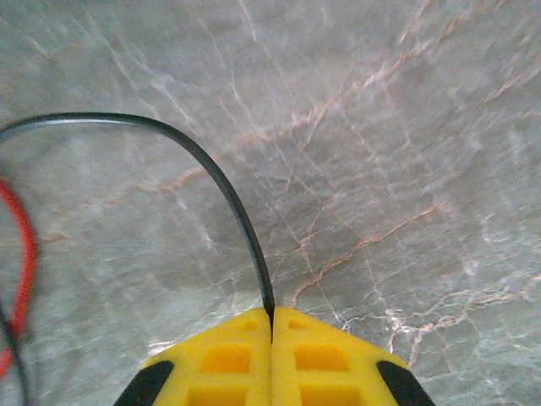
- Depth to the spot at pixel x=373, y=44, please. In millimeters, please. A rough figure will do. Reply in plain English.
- Looking through the camera, the spot at pixel x=373, y=44 is about 107 mm away.
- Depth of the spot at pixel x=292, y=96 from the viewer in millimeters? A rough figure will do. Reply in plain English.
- The depth of the spot at pixel x=292, y=96 is 110 mm.
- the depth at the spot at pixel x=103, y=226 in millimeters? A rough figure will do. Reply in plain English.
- The depth of the spot at pixel x=103, y=226 is 117 mm.
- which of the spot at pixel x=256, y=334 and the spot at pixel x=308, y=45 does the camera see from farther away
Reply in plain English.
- Ranking the spot at pixel x=256, y=334 and the spot at pixel x=308, y=45 by depth, the farther comes out as the spot at pixel x=308, y=45.
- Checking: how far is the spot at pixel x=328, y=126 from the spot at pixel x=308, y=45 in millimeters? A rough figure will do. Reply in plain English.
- The spot at pixel x=328, y=126 and the spot at pixel x=308, y=45 are 27 mm apart.
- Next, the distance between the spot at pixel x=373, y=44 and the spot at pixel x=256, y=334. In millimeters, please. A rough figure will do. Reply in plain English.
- The distance separating the spot at pixel x=373, y=44 and the spot at pixel x=256, y=334 is roughly 95 mm.
